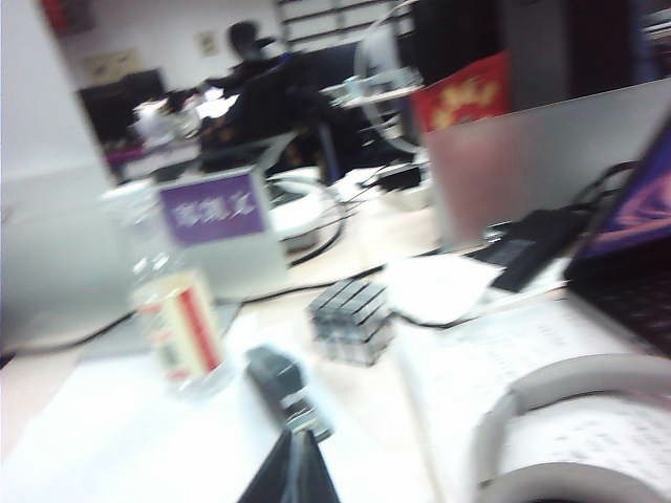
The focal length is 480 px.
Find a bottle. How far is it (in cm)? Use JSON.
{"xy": [171, 298], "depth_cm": 40.5}
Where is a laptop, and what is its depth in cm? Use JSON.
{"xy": [619, 272], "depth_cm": 45.0}
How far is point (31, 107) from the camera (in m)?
0.671
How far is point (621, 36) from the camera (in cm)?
64.3
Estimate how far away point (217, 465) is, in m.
0.357
